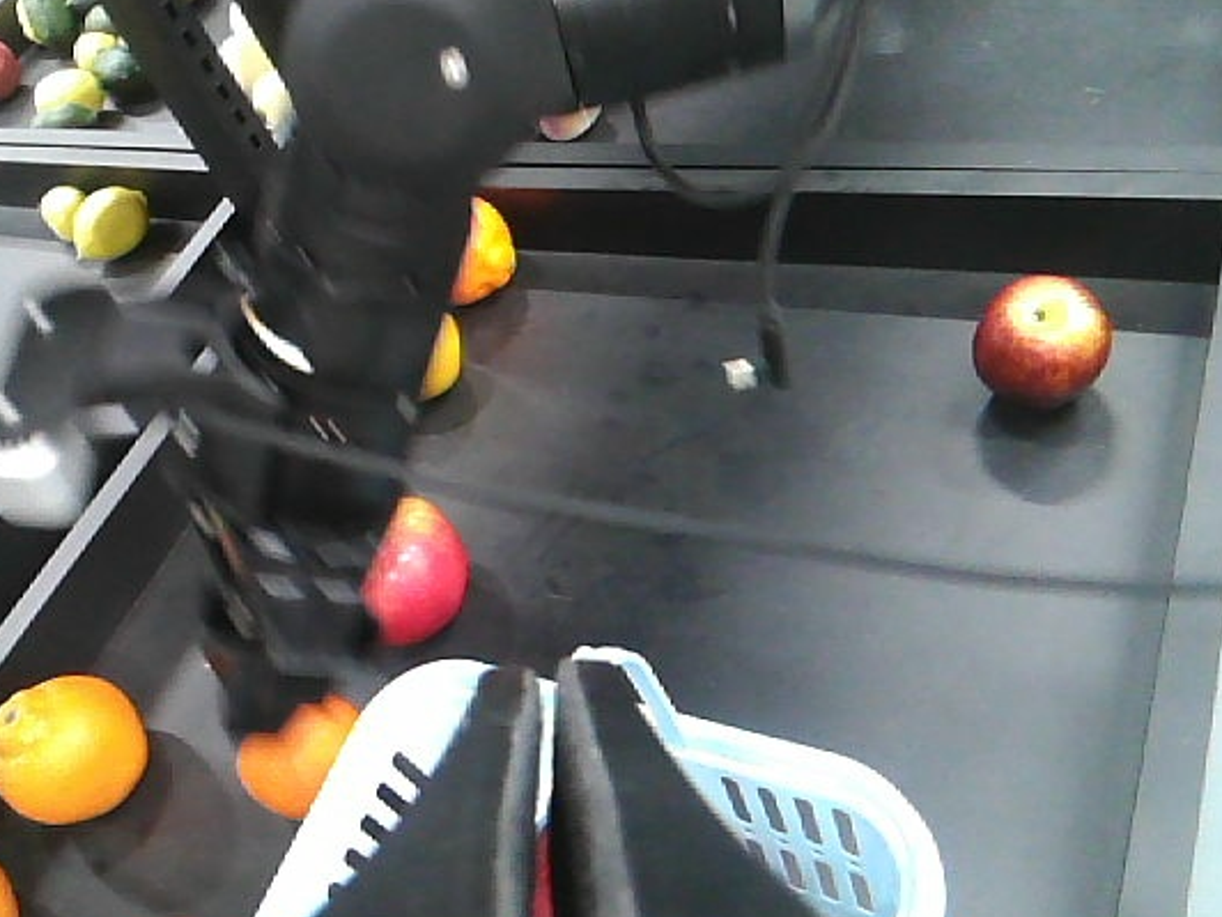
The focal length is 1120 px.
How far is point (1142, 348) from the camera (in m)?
0.710
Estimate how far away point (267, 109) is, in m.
1.153
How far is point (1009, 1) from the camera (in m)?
0.975
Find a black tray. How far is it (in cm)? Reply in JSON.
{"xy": [1039, 718], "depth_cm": 59.3}
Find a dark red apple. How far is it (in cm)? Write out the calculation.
Location: (1043, 334)
Endpoints: (996, 296), (1087, 387)
Size in pixels = √((1087 - 996)² + (387 - 296)²) = 129 px
Physical size ≈ 7.4 cm
Distance from the camera = focal length · physical size / size in pixels = 1120 · 7.4 / 129 = 64.2 cm
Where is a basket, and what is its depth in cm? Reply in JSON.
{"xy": [814, 814], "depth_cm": 48.0}
